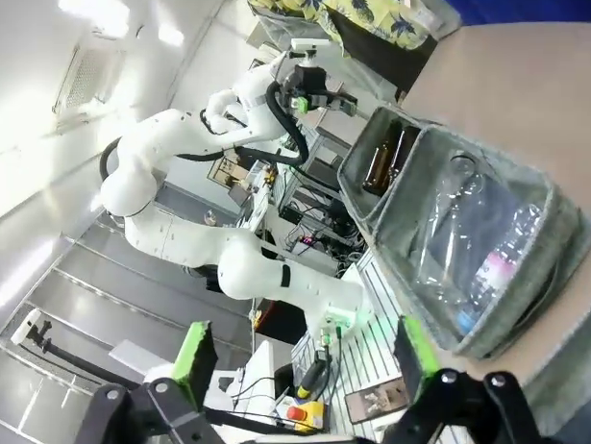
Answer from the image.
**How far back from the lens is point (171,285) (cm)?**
About 392.6 centimetres.

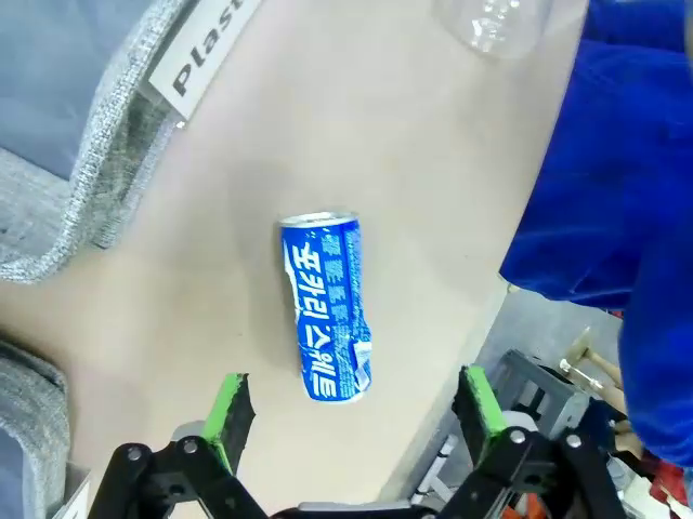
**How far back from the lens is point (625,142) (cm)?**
About 30.7 centimetres.

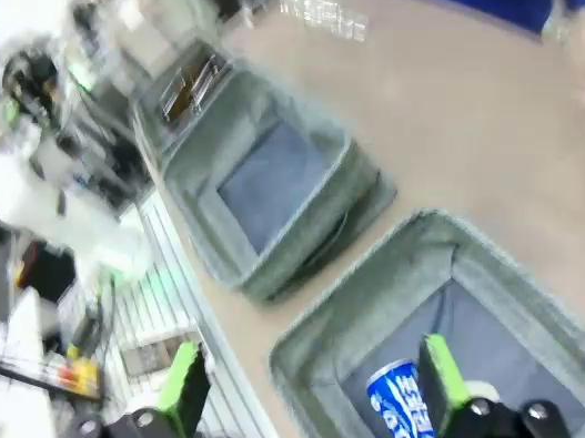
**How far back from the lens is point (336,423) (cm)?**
About 36.2 centimetres.

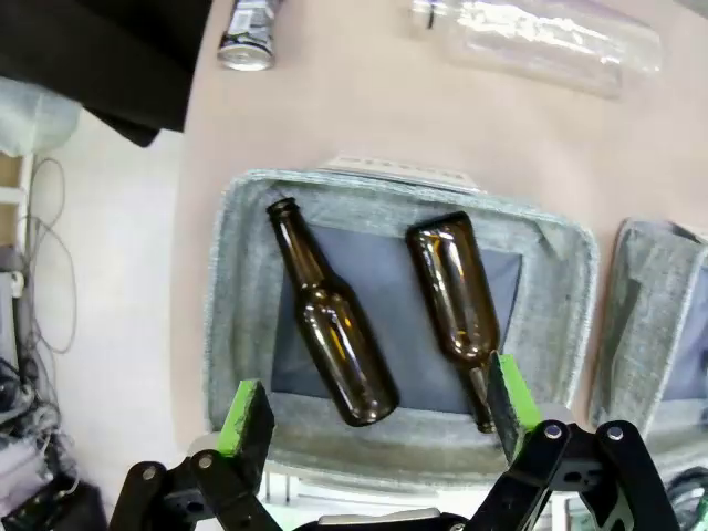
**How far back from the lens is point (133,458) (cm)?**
About 134.7 centimetres.

